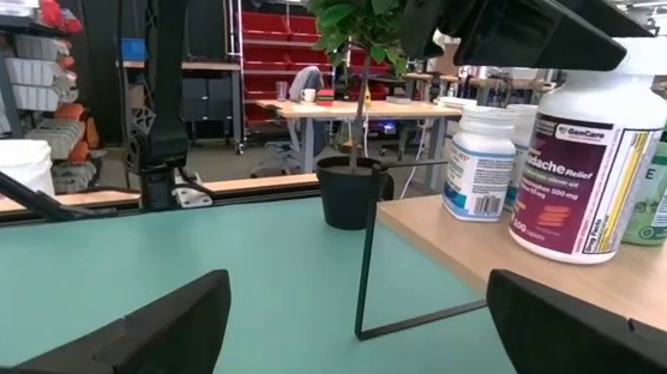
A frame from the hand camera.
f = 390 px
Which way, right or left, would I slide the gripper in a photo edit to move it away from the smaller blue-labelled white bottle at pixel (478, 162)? left
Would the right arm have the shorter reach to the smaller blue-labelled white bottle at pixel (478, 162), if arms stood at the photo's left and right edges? yes
